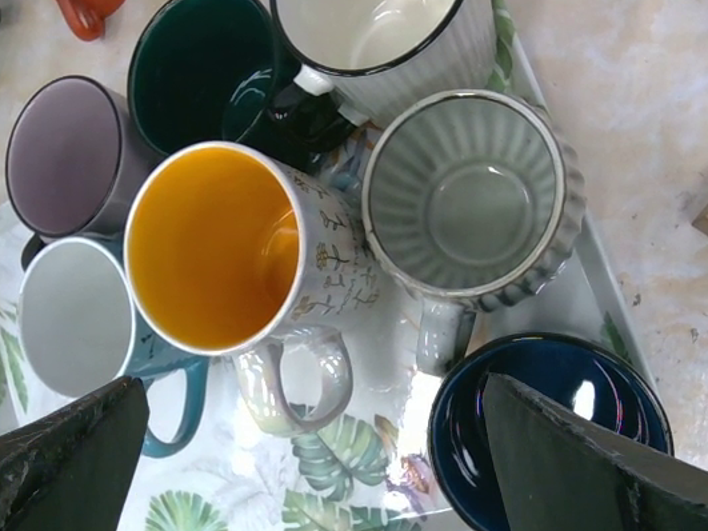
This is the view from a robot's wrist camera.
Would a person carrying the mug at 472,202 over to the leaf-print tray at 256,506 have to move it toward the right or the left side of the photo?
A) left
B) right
A
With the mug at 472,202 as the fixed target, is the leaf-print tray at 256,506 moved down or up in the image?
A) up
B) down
A
